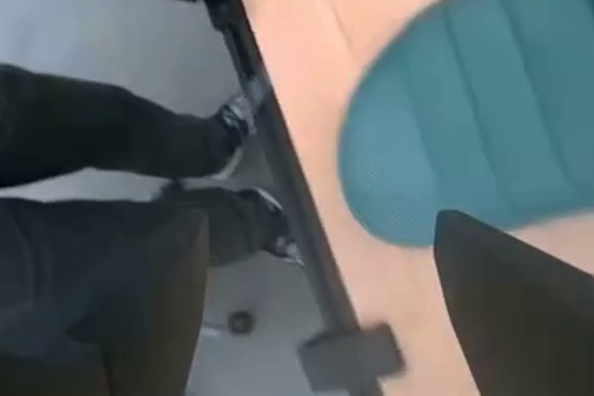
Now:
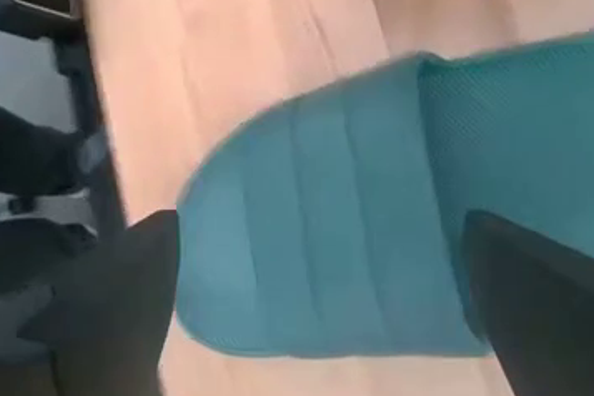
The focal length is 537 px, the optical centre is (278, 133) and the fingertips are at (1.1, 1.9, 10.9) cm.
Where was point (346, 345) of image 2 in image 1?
[533, 210]
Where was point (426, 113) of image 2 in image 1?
out of view
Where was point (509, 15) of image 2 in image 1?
out of view
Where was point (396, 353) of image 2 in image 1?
[585, 209]
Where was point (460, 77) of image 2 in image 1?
out of view
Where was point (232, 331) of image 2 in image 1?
[411, 222]
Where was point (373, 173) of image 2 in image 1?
[538, 43]
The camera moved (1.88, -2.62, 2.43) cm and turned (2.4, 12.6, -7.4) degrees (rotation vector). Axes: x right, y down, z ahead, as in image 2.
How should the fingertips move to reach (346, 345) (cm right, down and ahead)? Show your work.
In image 1: (533, 210)
Lens distortion: small
Corrected for the turn = (533, 210) rotated by (-2.4, -12.6, 7.4) degrees = (389, 250)
Shift in y = 250 - 345 = -95 px
Pixels from centre = 250 - 133 = 117 px
Depth = (focal length * move down - pixels from centre * move ahead) / shift = (537 * (-2.62) - 117 * 2.43) / (-95) = (-1406.94 - 284.31) / (-95) = -1691.25 / (-95) = 17.8 cm
Right of the camera = (x - centre x) * depth / focal length = (346 - 278) * 17.8 / 537 = 2.3 cm
Down from the camera = (y - centre y) * depth / focal length = (345 - 133) * 17.8 / 537 = 7.0 cm
Offset = (right, down, depth) - fingertips = (2.3, 7.0, 17.8) - (1.1, 1.9, 10.9) = (1.2, 5.1, 6.9) cm
Is that point where the fingertips would close? no
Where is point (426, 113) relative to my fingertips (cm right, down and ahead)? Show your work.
In image 1: out of view, so can't triangulate
Depth: about 19.3 cm
Right of the camera = (x - centre x) * depth / focal length = (426 - 278) * 19.3 / 537 = 5.3 cm
Down from the camera = (y - centre y) * depth / focal length = (113 - 133) * 19.3 / 537 = -0.7 cm
Offset = (right, down, depth) - fingertips = (5.3, -0.7, 19.3) - (1.1, 1.9, 10.9) = (4.2, -2.6, 8.4) cm
Is that point where the fingertips would close? no
